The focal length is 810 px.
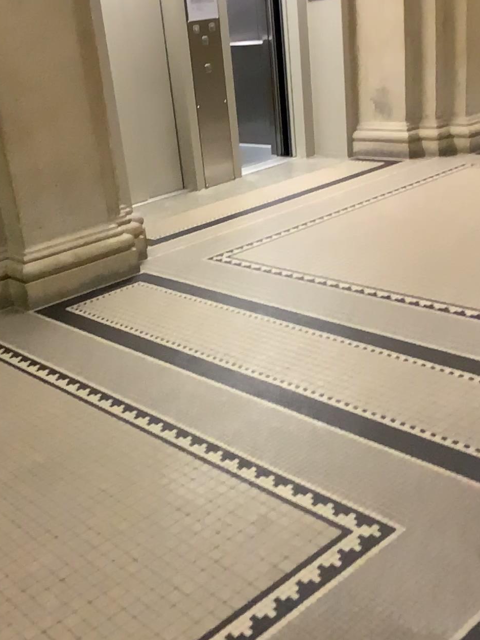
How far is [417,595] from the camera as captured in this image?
1923 mm

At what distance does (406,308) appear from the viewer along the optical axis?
11.9 feet

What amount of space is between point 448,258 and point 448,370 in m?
1.34

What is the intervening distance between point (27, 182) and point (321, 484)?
8.40 ft

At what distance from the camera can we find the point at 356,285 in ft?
13.0

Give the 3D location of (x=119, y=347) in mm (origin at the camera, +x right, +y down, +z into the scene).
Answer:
(-533, 119, 3557)

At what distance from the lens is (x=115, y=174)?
14.9 ft

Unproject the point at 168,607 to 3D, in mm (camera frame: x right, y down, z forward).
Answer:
(-174, 702, 1971)

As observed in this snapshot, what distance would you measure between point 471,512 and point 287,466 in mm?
576

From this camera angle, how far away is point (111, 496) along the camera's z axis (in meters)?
2.47

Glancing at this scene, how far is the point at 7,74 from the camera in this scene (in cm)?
398

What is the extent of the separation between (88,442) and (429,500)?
46.4 inches

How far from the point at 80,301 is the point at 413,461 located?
2.23 m

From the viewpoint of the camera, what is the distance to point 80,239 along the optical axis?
4.41m

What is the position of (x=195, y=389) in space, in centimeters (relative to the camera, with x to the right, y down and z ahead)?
(-17, 26, 310)

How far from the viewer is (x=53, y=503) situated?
96.6 inches

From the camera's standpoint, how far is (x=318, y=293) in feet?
12.9
